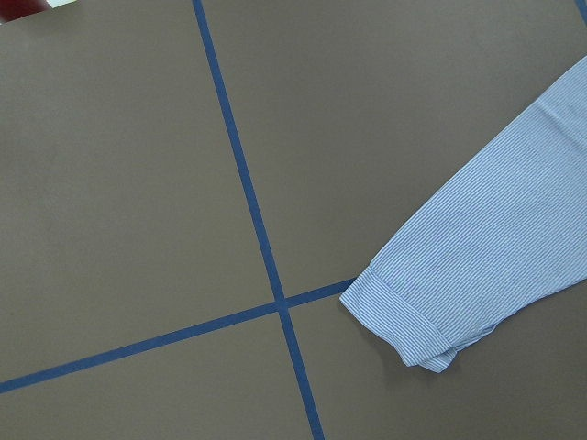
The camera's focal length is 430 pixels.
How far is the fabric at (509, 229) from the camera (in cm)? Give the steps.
Actual size ≈ 14.8 cm
Edges: (457, 173), (564, 288)
Size in pixels = sqrt((564 - 457)^2 + (288 - 173)^2) = 157 px
Distance = focal length * actual size / size in pixels = 430 * 14.8 / 157 = 40.5 cm
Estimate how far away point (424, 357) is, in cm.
38.2
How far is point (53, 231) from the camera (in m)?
0.444
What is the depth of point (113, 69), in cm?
47.4
